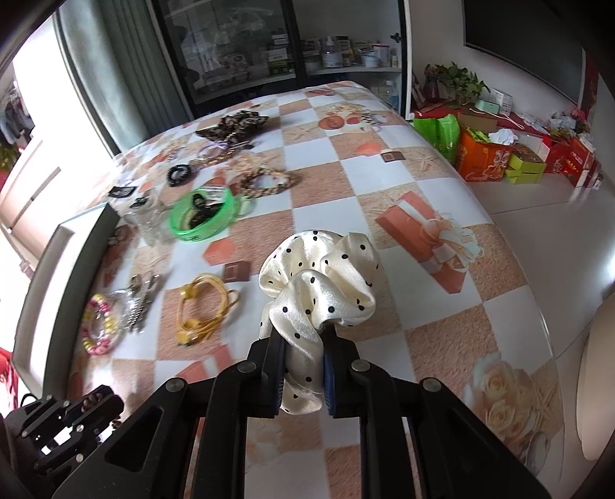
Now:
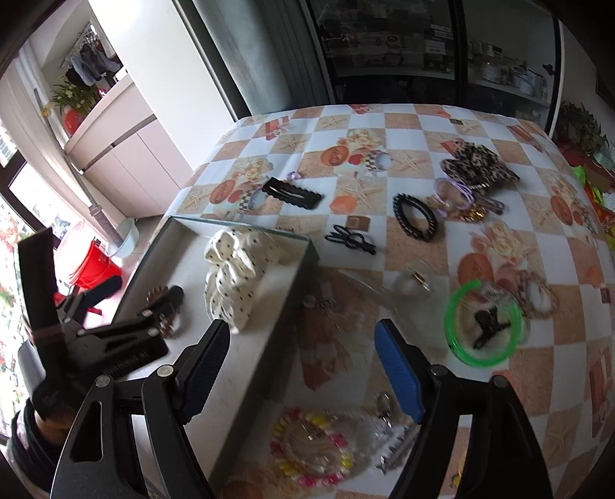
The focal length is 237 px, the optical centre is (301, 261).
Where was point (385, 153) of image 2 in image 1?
[183, 147]
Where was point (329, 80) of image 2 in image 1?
[189, 108]
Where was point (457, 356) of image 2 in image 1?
[182, 239]
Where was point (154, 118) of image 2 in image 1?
[59, 170]
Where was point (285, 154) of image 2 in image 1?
[129, 171]
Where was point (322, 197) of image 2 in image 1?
[136, 187]
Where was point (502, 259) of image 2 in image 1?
[238, 173]
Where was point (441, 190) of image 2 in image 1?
[207, 153]
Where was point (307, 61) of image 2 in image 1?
[164, 98]
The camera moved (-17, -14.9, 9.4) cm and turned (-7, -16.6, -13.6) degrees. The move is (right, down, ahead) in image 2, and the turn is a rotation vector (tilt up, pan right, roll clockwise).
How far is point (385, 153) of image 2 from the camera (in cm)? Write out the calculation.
Same point in image 1: (183, 147)
Lens distortion: too large to triangulate
Estimated depth ≈ 29.2 cm
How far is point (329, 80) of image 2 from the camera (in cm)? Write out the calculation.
Same point in image 1: (189, 108)
Lens distortion: too large to triangulate
Estimated depth ≈ 63.1 cm
